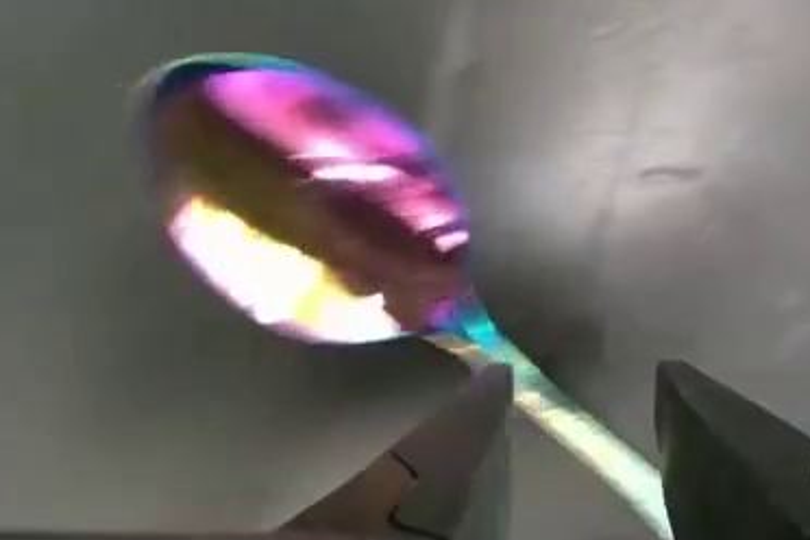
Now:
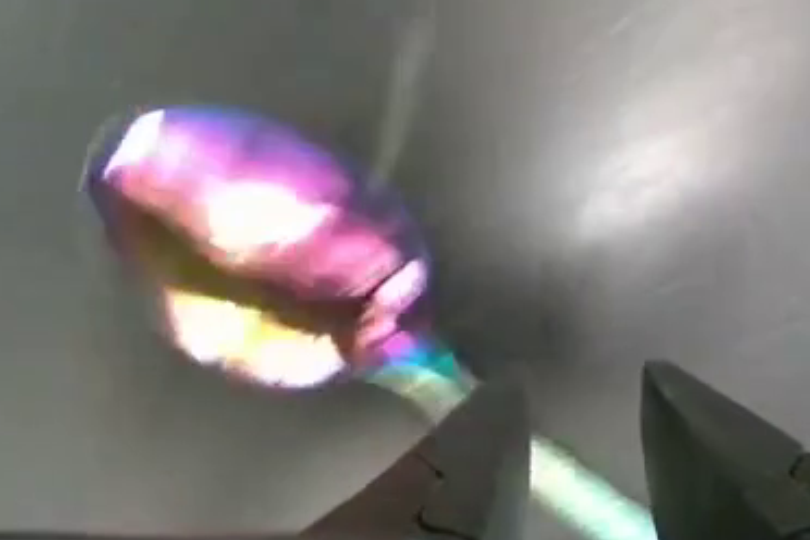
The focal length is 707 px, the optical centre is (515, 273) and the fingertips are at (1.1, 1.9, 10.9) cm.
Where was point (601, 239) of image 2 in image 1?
[619, 238]
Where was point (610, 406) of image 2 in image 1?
[630, 404]
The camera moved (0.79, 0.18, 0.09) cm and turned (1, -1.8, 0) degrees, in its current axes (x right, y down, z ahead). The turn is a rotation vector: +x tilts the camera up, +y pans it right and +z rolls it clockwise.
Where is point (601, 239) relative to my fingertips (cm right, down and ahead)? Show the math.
In image 1: (619, 238)
Lens distortion: small
Without the rotation = (619, 238) rotated by (-1, 1.8, 0) degrees = (642, 250)
Disparity in x = 642 - 601 = 41 px
Pixels from centre = 642 - 515 = 127 px
Depth = (focal length * move right - pixels from centre * move ahead) / disparity = (707 * 0.79 - 127 * 0.09) / 41 = (558.53 - 11.43) / 41 = 547.1 / 41 = 13.3 cm
Right of the camera = (x - centre x) * depth / focal length = (601 - 515) * 13.3 / 707 = 1.6 cm
Down from the camera = (y - centre y) * depth / focal length = (239 - 273) * 13.3 / 707 = -0.6 cm
Offset = (right, down, depth) - fingertips = (1.6, -0.6, 13.3) - (1.1, 1.9, 10.9) = (0.5, -2.5, 2.4) cm
Between the fingers? no
